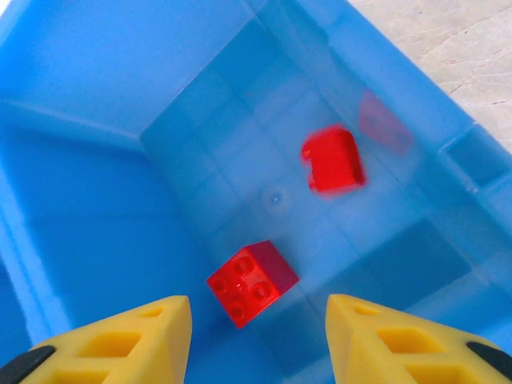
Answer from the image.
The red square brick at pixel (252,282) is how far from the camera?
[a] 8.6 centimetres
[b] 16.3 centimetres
b
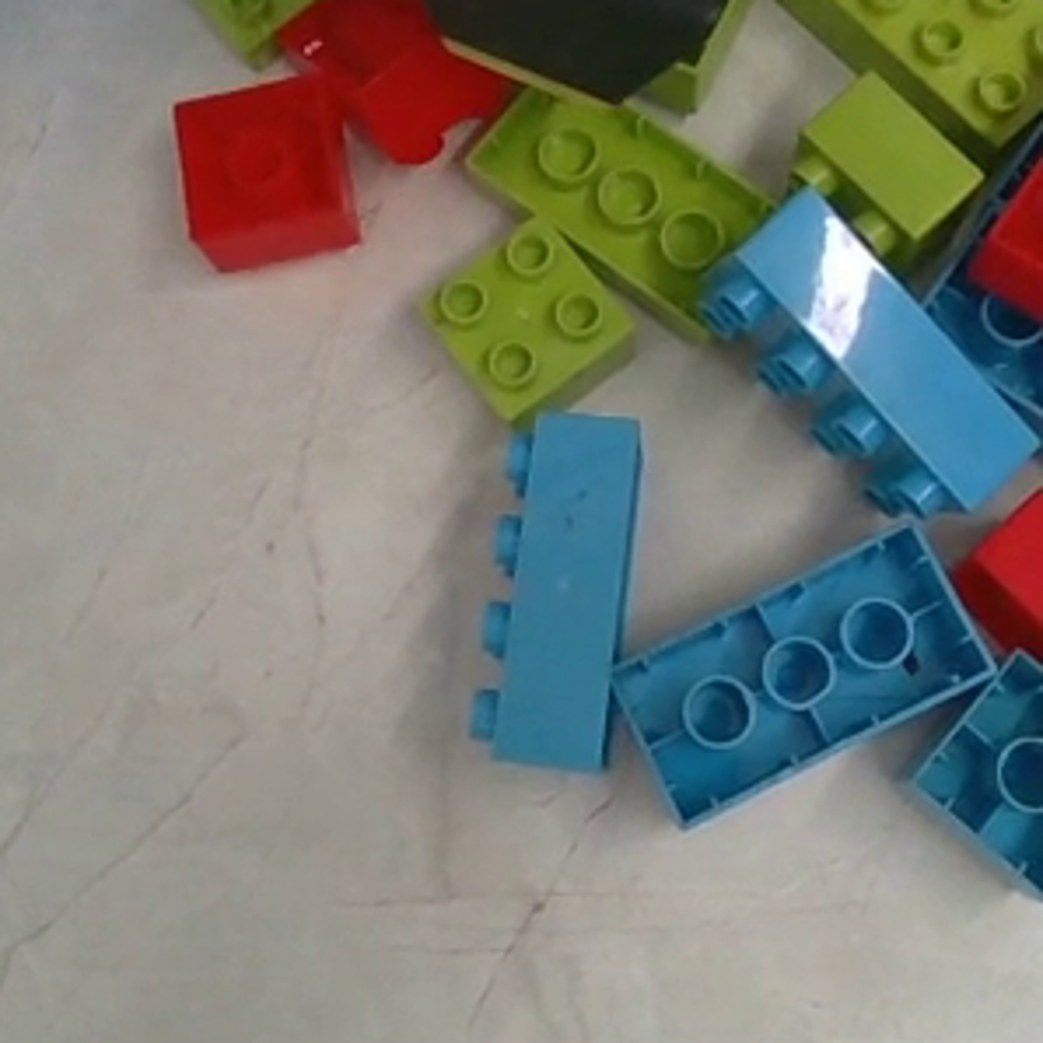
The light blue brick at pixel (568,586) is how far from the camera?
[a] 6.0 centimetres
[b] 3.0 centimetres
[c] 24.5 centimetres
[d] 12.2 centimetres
c
